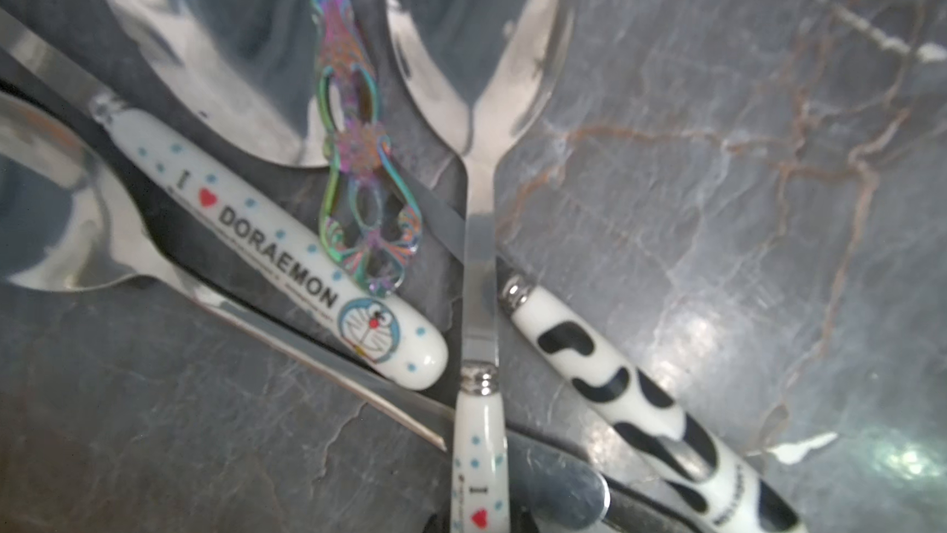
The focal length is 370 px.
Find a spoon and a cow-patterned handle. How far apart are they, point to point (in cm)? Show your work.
Spoon: at (469, 104), depth ≈ 7.8 cm
Cow-patterned handle: at (709, 475), depth ≈ 7.9 cm
Difference across the image ≈ 9.1 cm
Depth difference = 7.9 - 7.8 = 0.1 cm
Total distance = sqrt(difference across the image^2 + depth difference^2) = sqrt(9.1^2 + 0.1^2) = 9.1 cm
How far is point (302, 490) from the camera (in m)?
0.097
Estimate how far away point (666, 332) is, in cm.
8.8
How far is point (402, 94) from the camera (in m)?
0.081
